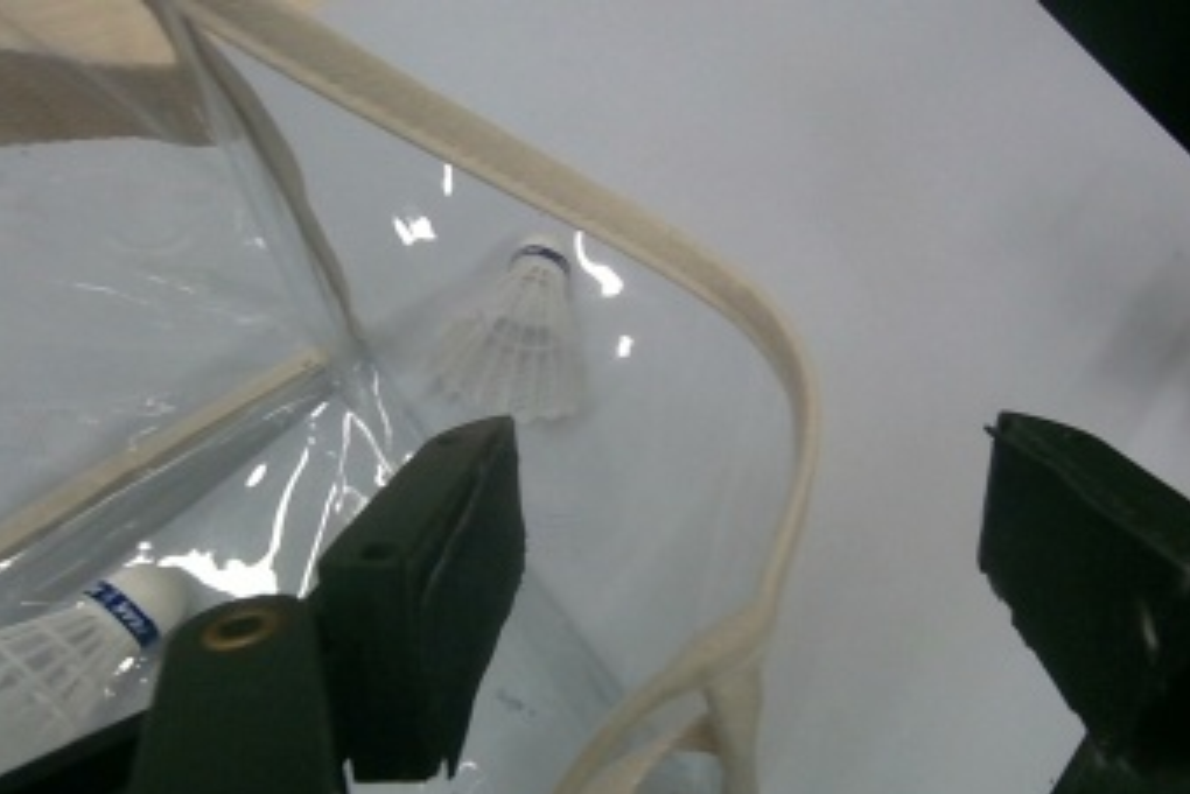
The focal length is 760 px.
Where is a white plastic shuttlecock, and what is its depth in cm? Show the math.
Position in the image: (505, 369)
Opposite edges: (438, 341), (573, 324)
Span in pixels = sqrt((573 - 438)^2 + (341 - 324)^2) = 136 px
Actual span: about 5.9 cm
Distance from the camera = focal length * actual span / span in pixels = 760 * 5.9 / 136 = 33.0 cm
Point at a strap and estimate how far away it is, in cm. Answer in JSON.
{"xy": [278, 36], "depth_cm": 12.5}
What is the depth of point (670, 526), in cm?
32.8
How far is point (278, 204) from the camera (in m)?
0.201
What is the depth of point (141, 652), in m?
0.256
